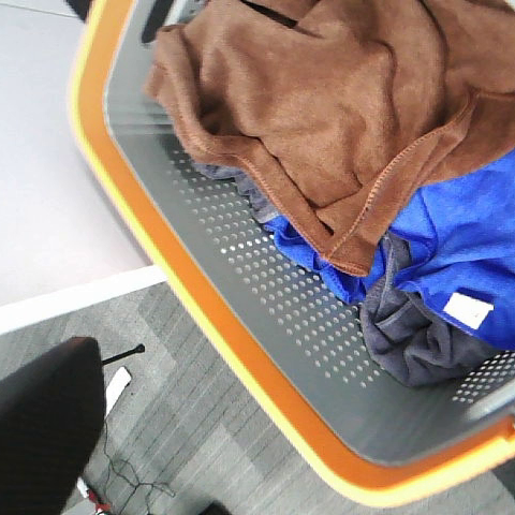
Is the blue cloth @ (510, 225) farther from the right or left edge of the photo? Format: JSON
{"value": "left"}
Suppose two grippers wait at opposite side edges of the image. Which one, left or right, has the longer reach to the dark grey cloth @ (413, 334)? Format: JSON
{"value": "left"}
